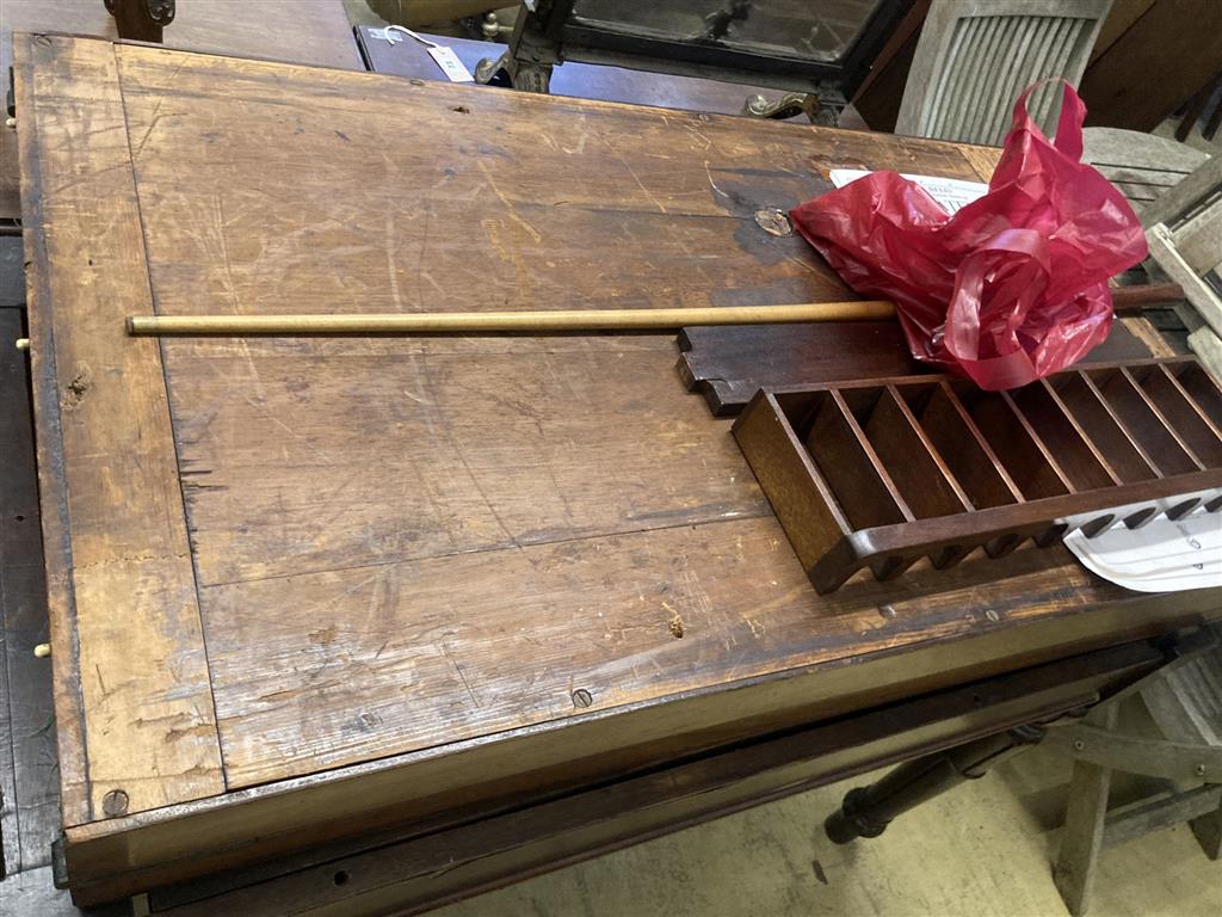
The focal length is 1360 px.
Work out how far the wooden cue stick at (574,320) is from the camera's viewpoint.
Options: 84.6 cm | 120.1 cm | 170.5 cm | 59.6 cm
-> 170.5 cm
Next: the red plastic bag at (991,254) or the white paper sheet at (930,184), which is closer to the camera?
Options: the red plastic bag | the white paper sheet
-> the red plastic bag
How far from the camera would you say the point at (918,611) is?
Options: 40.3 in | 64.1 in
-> 64.1 in
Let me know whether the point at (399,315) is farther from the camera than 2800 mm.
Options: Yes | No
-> No
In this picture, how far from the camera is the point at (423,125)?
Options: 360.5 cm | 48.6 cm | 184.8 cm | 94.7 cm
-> 184.8 cm
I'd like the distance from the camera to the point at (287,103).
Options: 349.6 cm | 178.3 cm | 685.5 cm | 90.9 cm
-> 178.3 cm
